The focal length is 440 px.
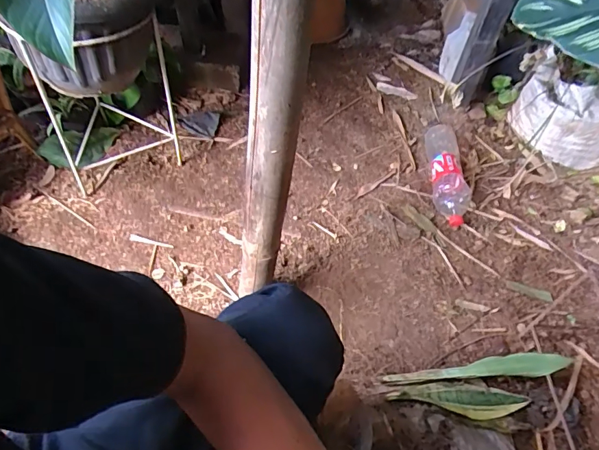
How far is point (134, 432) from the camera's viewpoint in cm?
40.1

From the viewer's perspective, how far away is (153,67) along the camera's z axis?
1.15 metres

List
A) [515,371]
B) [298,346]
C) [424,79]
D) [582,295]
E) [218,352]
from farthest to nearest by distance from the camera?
[424,79] > [582,295] > [515,371] > [298,346] > [218,352]

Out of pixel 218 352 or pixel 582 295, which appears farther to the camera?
pixel 582 295

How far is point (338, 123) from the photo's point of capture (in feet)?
4.34

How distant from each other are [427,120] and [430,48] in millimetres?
349

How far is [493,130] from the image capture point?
132.7 cm

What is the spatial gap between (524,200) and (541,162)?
0.15m

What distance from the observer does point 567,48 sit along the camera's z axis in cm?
39.3

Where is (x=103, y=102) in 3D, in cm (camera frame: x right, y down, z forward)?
(-49.6, -30.9, 110.2)

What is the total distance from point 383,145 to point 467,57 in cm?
32.7

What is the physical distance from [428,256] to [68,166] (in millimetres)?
916

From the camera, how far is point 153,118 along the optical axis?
4.098 feet

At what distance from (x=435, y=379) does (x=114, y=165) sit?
0.89m

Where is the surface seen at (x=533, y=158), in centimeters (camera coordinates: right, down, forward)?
(65.9, -18.8, 123.0)

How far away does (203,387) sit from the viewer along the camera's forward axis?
340 millimetres

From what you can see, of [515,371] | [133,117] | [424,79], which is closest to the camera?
[515,371]

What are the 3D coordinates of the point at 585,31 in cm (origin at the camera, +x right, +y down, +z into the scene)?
(25.7, -17.3, 39.2)

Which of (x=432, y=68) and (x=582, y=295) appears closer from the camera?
(x=582, y=295)

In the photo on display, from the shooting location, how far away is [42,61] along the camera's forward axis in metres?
0.76

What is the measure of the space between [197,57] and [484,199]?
0.90 meters

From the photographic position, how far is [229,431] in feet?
1.14

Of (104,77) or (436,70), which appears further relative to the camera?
(436,70)
